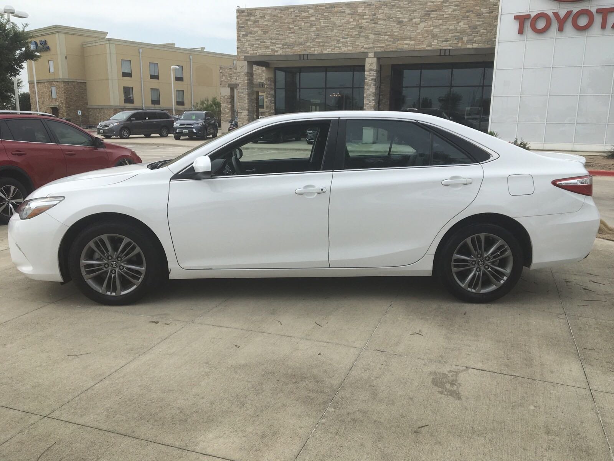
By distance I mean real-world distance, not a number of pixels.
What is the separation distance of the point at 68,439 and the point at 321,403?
1373 mm

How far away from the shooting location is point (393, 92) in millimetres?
33000

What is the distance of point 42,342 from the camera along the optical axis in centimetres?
387

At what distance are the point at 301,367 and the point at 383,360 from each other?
572mm

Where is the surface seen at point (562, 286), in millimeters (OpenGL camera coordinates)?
(2541, -556, -5203)

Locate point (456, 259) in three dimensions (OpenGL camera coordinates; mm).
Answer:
(1303, -253, -4551)

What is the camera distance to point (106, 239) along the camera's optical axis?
4.43m

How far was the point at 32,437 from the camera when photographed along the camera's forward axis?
273cm

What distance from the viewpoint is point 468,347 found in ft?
12.4

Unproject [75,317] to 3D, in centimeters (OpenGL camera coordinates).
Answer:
(-193, -73, -436)

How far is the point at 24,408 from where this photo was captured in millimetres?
2998

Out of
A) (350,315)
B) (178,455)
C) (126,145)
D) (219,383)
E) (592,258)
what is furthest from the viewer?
(126,145)

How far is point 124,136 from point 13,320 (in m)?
33.3

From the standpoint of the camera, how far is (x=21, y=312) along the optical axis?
449 cm

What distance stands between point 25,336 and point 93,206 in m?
1.14

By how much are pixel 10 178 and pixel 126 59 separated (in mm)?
59387

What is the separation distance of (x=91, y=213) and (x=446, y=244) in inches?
119

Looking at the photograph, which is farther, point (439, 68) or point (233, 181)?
point (439, 68)

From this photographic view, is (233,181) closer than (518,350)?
No

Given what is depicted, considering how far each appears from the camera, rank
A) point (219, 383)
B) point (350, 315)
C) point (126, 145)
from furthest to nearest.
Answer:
point (126, 145) > point (350, 315) > point (219, 383)

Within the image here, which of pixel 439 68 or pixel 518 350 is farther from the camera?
pixel 439 68

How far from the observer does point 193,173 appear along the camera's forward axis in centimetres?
443

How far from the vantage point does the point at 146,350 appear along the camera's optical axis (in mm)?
3732
